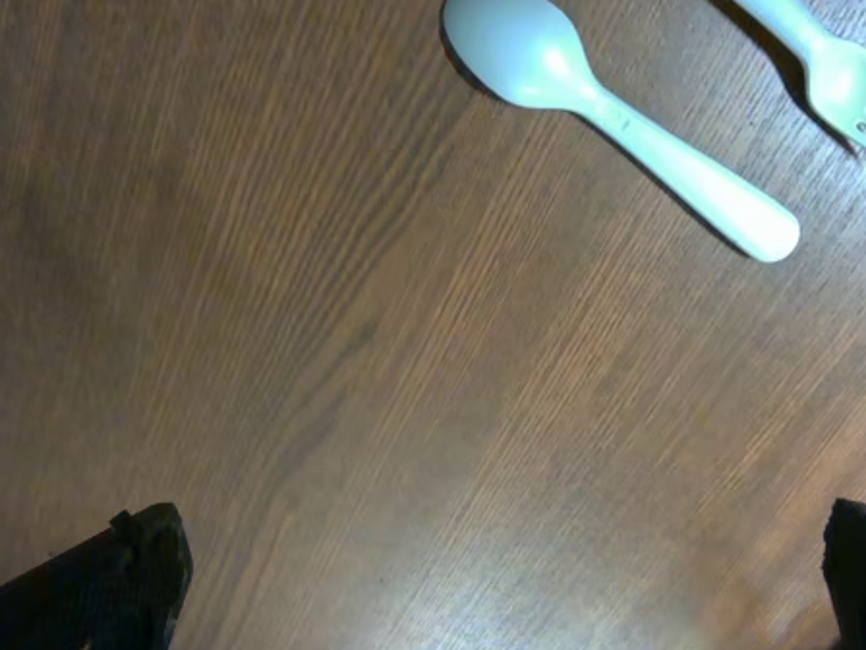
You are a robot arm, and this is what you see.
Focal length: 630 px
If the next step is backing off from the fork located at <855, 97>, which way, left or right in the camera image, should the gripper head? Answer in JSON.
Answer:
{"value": "left"}
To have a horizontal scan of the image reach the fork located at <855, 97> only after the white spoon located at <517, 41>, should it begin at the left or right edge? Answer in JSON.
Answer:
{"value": "left"}
